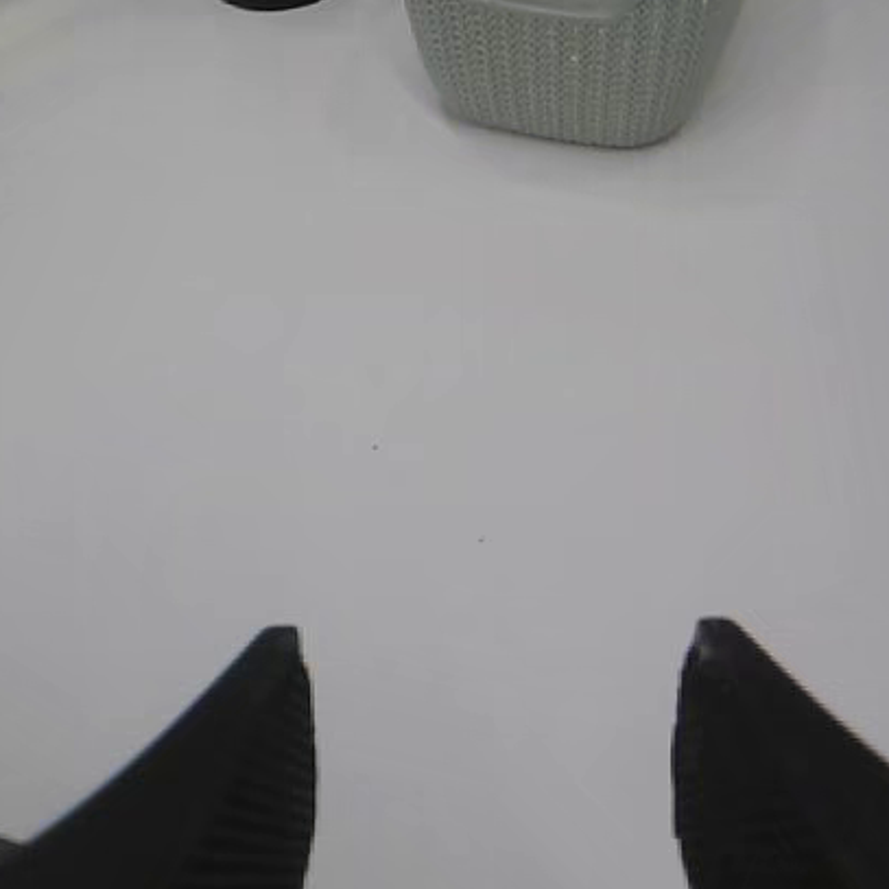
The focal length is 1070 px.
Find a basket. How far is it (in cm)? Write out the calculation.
Position in the image: (573, 42)
Opposite edges: (418, 46), (724, 46)
Apparent size = 724 - 418 = 306 px
Actual size ≈ 13.5 cm
Distance from the camera = focal length * actual size / apparent size = 1070 * 13.5 / 306 = 47.2 cm
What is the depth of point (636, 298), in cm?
44.8
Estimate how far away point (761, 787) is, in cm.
8.9
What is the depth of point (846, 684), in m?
0.346
